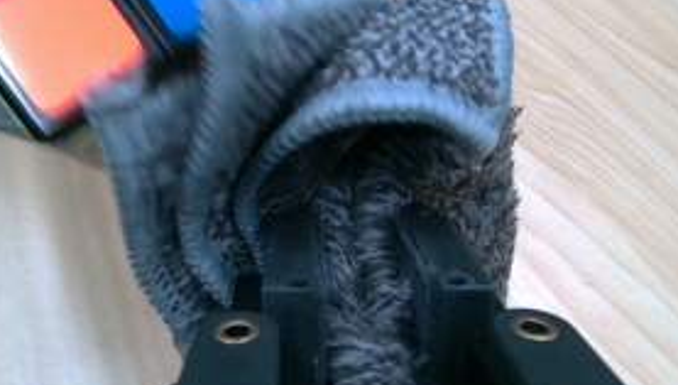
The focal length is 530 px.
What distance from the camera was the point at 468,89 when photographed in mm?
89

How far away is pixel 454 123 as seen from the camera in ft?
0.285

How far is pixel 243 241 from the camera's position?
9.7 cm

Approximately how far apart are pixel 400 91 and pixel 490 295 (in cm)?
3.4

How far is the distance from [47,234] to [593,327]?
188 millimetres

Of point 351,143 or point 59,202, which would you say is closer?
point 351,143

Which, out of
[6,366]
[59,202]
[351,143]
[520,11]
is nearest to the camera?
[351,143]

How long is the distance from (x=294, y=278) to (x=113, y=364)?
4.19 inches

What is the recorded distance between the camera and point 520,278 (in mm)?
189

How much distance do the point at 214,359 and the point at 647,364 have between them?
165 mm

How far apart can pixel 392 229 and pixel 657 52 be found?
24.2 centimetres

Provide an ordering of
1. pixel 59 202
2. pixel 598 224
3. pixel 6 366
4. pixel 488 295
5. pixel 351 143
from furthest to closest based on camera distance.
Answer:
pixel 598 224 → pixel 59 202 → pixel 6 366 → pixel 351 143 → pixel 488 295

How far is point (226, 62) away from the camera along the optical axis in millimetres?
85

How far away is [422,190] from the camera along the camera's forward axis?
0.327 ft

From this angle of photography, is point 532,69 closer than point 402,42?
No

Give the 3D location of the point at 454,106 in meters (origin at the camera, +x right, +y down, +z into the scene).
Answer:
(0.018, -0.014, 0.086)

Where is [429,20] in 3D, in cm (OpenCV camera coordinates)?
(1.5, -2.9, 9.3)

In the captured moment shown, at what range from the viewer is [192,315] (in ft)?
0.342

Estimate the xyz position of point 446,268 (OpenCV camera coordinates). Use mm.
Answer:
(16, 11, 80)

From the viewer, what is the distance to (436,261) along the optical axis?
0.082 m

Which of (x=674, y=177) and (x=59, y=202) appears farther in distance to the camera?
(x=674, y=177)

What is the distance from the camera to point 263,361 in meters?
0.062

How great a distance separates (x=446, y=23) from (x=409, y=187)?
0.029 meters
